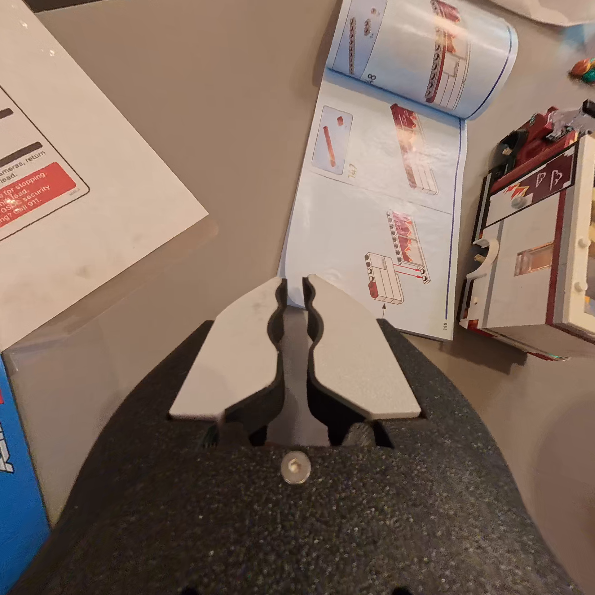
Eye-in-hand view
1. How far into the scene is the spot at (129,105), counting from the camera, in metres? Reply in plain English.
Judging by eye, the spot at (129,105) is 0.166 meters from the camera.
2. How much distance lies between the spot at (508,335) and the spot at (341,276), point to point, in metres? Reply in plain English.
The segment joining the spot at (508,335) and the spot at (341,276) has a length of 0.111 meters.
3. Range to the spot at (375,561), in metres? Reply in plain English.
The distance from the camera to the spot at (375,561) is 0.039 meters.
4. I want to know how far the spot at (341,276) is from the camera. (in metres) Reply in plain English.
The distance between the lens and the spot at (341,276) is 0.169 meters.
